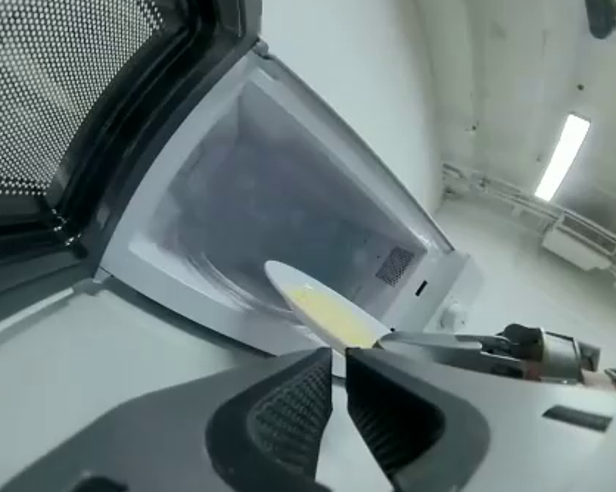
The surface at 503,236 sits 271.8 cm from the camera.
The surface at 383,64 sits 136.5 cm from the camera.
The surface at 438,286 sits 27.1 cm from the camera.
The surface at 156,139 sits 13.3 cm from the camera.
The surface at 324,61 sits 112.3 cm from the camera.
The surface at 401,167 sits 216.8 cm from the camera.
